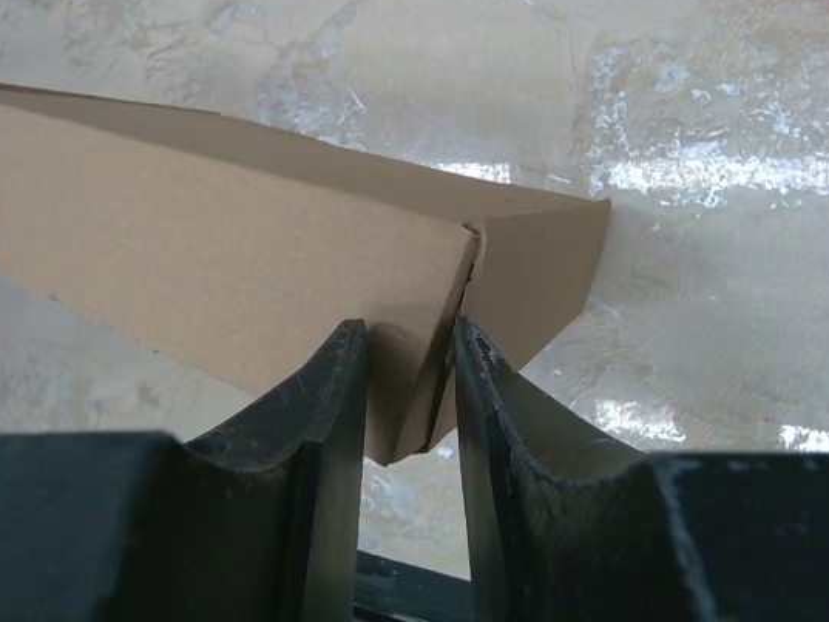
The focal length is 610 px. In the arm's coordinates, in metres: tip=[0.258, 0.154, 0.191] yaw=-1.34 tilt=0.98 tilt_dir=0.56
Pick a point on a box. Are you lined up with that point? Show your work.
Box: pixel (223, 240)
Where the gripper would land, going straight down: (412, 333)
Gap right in the picture ≈ -0.059 m
Gap up in the picture ≈ 0.024 m
Picture right, in the arm's axes = (cos(yaw), sin(yaw)) = (cos(-1.34), sin(-1.34)) = (0.229, -0.973)
Picture up, in the arm's axes = (-sin(yaw), cos(yaw)) = (0.973, 0.229)
Move = gap right * picture right + gap up * picture up = -0.059 * (0.229, -0.973) + 0.024 * (0.973, 0.229) = (0.010, 0.063) m
Target = tip + move = (0.258, 0.154) + (0.010, 0.063) = (0.268, 0.217) m
Distance to move = sqrt(0.010^2 + 0.063^2) = 0.064 m
Lined up (within 0.02 m)? 0.064 >= 0.02, so no
